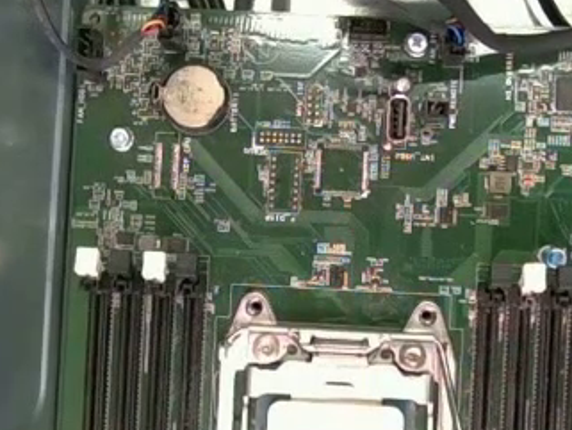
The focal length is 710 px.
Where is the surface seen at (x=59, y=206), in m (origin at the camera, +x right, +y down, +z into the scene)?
(-0.073, -0.003, 0.231)

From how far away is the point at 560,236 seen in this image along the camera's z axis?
225 millimetres

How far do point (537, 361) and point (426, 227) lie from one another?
2.17 inches

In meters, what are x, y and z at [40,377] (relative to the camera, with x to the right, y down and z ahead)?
(-0.077, 0.051, 0.223)

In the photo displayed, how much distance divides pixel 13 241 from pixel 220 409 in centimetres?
8.1

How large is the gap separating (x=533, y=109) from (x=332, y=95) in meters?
0.066

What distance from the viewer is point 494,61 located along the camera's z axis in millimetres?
229

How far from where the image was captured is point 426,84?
230 mm

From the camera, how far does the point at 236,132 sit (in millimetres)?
233

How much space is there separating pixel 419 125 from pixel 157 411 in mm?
125

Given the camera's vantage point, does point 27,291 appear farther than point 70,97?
No

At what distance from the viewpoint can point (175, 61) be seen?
23.5 centimetres

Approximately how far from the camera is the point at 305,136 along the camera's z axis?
23.1cm

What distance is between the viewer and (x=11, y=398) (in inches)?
8.07

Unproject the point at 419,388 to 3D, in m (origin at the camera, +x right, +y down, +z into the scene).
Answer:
(0.042, 0.054, 0.218)

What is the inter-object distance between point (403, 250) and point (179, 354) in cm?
8.0

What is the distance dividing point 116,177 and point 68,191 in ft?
0.057

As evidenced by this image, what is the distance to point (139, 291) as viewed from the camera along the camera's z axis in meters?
0.225

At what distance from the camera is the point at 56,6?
22.3cm
